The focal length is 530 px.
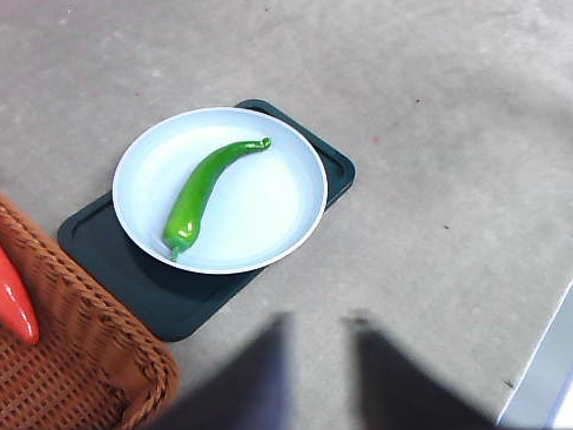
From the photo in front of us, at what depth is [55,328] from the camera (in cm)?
44.0

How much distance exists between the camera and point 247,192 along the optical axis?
0.546 meters

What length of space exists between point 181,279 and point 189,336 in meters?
0.055

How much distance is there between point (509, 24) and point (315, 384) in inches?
23.49

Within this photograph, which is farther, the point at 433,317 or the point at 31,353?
the point at 433,317

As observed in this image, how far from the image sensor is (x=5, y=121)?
0.585m

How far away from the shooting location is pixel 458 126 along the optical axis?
2.054 ft

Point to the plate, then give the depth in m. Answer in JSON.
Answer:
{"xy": [277, 208], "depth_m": 0.536}

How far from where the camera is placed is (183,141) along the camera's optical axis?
579mm

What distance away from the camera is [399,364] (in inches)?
3.86

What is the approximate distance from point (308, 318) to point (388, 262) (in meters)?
0.100

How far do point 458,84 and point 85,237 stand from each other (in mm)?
474

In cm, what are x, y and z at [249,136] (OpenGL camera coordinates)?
(-4.0, 8.6, -58.8)

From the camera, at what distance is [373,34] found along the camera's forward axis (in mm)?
715

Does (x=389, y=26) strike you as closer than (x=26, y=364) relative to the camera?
No

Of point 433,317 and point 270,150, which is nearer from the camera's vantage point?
point 433,317

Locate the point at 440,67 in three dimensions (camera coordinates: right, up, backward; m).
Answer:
(0.201, 0.192, -0.685)

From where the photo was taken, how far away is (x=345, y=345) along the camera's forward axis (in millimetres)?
460
